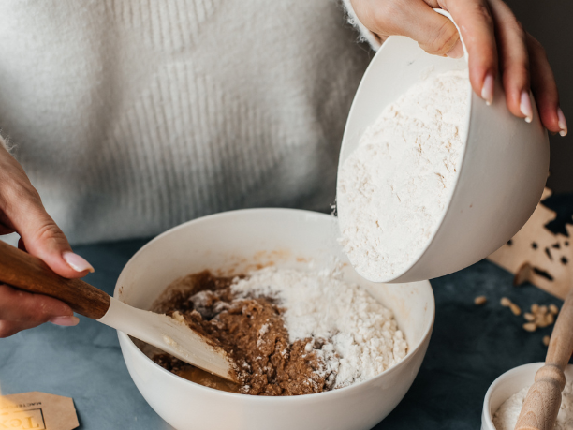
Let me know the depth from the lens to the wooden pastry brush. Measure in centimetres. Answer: 46.0 cm
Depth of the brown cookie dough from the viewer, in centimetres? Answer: 56.9 cm
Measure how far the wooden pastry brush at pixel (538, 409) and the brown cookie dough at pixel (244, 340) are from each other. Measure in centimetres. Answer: 22.0 cm
